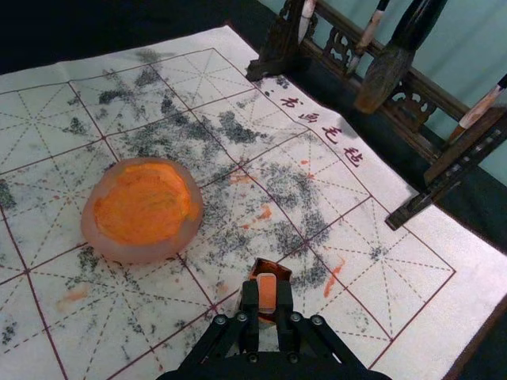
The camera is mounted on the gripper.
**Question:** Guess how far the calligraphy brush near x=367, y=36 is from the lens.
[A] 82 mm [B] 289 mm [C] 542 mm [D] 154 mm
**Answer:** B

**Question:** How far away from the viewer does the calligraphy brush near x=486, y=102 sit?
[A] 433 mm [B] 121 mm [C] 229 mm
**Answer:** C

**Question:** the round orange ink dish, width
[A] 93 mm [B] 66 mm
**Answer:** A

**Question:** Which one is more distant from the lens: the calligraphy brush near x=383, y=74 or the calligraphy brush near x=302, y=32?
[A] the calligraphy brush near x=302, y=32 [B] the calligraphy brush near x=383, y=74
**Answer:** A

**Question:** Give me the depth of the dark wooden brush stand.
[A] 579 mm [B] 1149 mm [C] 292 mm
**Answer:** C

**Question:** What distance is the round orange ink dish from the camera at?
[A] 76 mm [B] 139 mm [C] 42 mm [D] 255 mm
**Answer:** D

